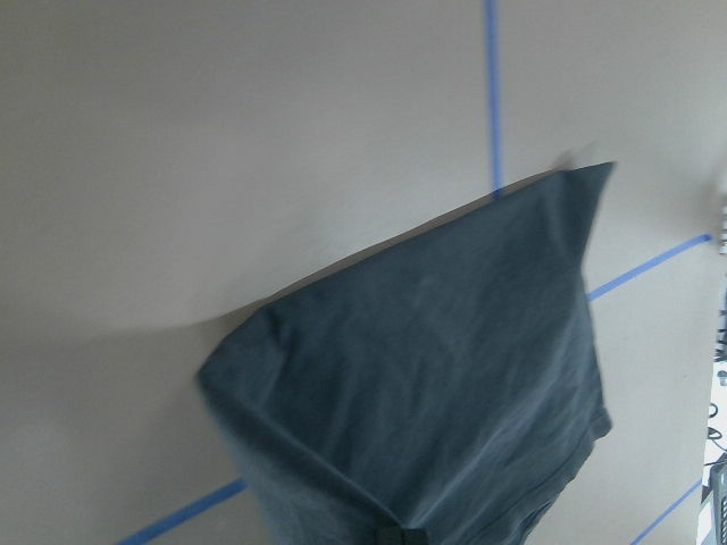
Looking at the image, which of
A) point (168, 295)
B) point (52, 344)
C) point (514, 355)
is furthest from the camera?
point (514, 355)

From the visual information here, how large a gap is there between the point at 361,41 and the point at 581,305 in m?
0.329

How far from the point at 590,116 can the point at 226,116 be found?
0.325 m

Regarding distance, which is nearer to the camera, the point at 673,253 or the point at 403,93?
the point at 403,93

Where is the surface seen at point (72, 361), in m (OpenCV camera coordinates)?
(-0.141, 0.042, 0.255)

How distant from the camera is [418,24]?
1.098 feet

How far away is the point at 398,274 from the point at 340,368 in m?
0.076

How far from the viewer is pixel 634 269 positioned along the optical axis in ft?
1.843

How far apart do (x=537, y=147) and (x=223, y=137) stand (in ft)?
0.849

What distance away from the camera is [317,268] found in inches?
12.75

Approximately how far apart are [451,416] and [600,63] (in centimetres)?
32.2

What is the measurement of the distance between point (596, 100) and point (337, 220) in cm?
27.8

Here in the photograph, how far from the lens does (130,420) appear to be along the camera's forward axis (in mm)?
275

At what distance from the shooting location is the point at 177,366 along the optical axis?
0.284 metres

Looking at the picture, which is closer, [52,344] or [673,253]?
[52,344]

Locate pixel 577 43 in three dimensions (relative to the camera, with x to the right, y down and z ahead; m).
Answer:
(0.172, -0.187, 0.426)

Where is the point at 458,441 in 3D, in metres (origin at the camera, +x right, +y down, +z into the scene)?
(0.076, 0.134, 0.426)

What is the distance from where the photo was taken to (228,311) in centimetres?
29.5

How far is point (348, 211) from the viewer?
329 mm

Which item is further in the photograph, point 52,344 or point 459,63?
point 459,63

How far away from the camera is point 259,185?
292mm

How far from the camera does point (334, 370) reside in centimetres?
34.2

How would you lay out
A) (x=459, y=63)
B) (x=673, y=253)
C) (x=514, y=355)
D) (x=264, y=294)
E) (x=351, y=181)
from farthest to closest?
(x=673, y=253), (x=514, y=355), (x=459, y=63), (x=351, y=181), (x=264, y=294)
